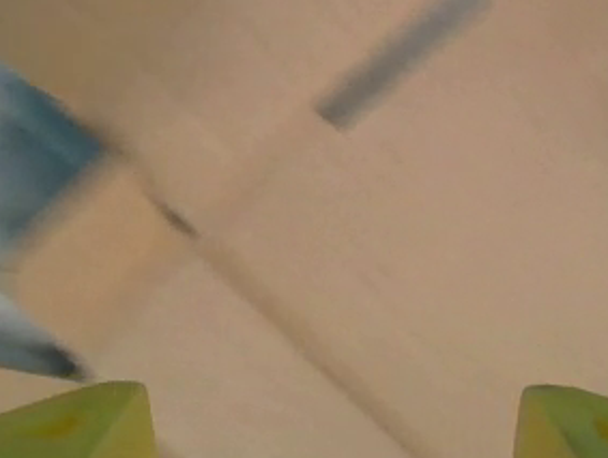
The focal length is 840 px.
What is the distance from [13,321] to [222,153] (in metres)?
0.075

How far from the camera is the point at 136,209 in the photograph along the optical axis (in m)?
0.232

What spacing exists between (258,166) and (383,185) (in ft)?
0.127

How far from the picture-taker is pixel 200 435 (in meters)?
0.263

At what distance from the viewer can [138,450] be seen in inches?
3.63

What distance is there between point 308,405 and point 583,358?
0.095 m

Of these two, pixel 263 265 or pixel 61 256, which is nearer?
pixel 61 256

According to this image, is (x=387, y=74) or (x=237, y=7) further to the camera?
(x=387, y=74)

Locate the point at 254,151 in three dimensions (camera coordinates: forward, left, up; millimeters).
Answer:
(239, 14, 22)

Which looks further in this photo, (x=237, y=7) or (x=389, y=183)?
(x=389, y=183)

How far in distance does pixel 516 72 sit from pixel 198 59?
0.314ft

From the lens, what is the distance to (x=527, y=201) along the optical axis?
0.863 feet

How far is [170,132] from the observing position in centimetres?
22.7

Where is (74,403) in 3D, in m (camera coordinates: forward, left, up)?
(0.087, 0.023, -0.017)

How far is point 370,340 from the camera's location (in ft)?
0.891

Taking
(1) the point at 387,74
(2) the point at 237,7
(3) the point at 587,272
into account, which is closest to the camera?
(2) the point at 237,7

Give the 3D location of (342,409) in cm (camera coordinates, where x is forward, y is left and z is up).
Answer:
(27.7, -1.3, -5.7)

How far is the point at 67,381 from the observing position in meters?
0.241

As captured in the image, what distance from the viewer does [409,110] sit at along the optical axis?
0.245 m

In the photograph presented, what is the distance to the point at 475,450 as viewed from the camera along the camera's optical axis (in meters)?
0.293

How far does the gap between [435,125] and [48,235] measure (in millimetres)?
114

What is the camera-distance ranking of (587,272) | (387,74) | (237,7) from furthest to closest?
(587,272) → (387,74) → (237,7)
